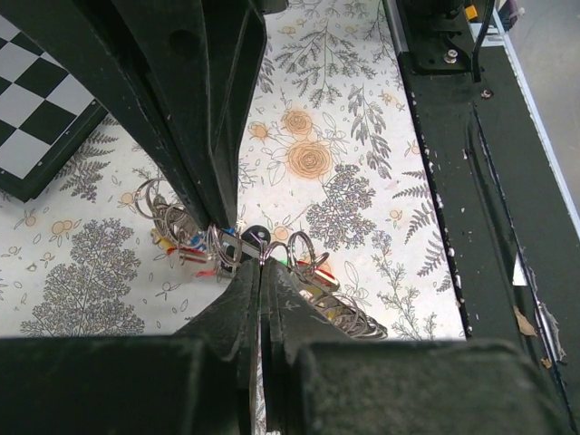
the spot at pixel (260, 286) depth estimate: 11.4 cm
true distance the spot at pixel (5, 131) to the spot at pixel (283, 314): 34.4 cm
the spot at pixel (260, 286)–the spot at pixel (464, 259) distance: 27.5 cm
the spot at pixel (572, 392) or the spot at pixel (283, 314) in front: the spot at pixel (283, 314)
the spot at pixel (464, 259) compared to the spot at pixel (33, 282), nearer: the spot at pixel (33, 282)
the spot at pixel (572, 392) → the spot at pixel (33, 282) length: 42.3 cm
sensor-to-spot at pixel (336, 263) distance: 32.6 cm
